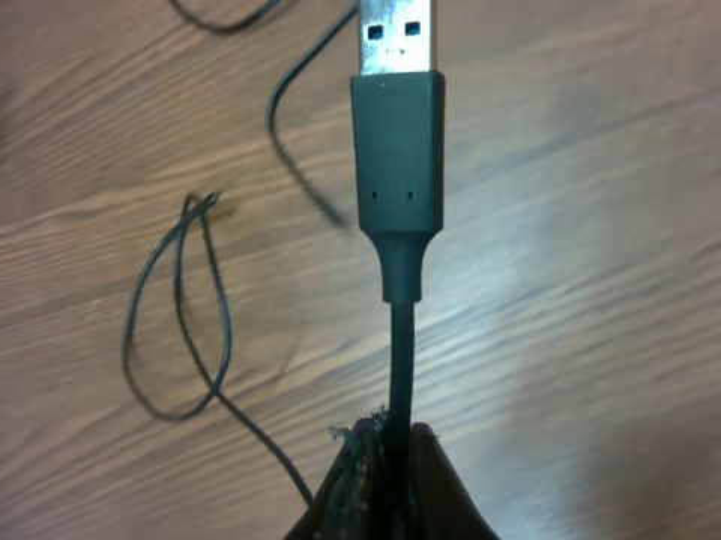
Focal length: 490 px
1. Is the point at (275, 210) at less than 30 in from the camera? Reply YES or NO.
YES
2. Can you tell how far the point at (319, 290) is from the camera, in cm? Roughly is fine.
34 cm
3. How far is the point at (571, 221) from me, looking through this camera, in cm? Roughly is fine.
30 cm
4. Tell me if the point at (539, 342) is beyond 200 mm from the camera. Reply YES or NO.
YES
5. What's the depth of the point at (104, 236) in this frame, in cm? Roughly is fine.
40 cm
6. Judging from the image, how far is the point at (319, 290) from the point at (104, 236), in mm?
184 mm
